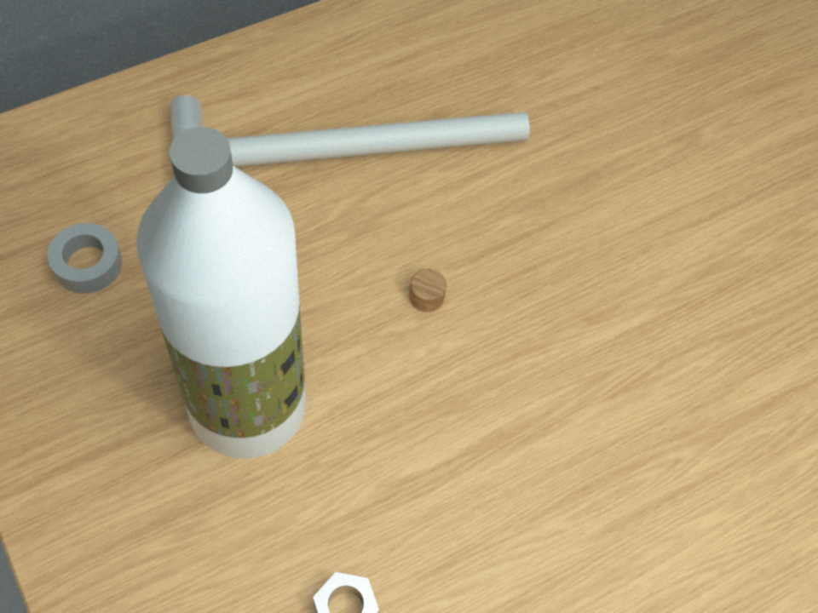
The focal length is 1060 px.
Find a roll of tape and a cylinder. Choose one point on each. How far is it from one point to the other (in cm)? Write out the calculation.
Roll of tape: at (77, 242), depth ≈ 84.7 cm
Cylinder: at (427, 290), depth ≈ 83.0 cm
Offset in the image plane ≈ 28.1 cm
Depth offset = 84.7 - 83.0 = 1.7 cm
Distance = √(offset in the image plane² + depth offset²) = √(28.1² + 1.7²) = 28.2 cm
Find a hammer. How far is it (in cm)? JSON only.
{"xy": [357, 136], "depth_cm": 89.6}
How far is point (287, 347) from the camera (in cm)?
66.7
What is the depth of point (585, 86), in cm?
97.0
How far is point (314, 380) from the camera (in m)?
0.81
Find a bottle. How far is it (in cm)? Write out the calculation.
Position in the image: (227, 297)
Edge pixels: (157, 313), (297, 270)
Apparent span = √((297 - 157)² + (313 - 270)²) = 146 px
Actual span ≈ 8.4 cm
Depth = focal length · actual span / apparent span = 1060 · 8.4 / 146 = 61.0 cm
